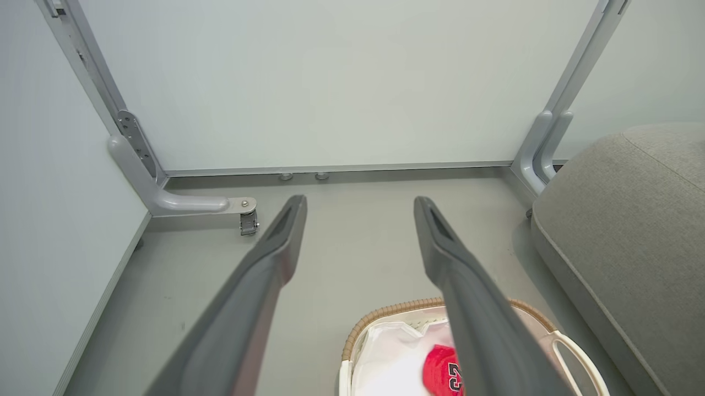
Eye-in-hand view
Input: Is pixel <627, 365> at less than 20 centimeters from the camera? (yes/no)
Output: No.
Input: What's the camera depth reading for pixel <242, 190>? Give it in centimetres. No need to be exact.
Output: 72 centimeters.
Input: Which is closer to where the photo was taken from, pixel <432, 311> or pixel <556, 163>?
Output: Pixel <432, 311>.
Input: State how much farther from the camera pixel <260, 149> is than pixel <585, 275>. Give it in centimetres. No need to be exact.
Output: 19 centimeters.
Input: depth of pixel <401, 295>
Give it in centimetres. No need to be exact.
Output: 53 centimeters.
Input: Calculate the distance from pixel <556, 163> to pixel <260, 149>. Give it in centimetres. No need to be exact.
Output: 85 centimeters.
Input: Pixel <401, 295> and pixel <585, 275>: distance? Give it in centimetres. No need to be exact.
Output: 32 centimeters.
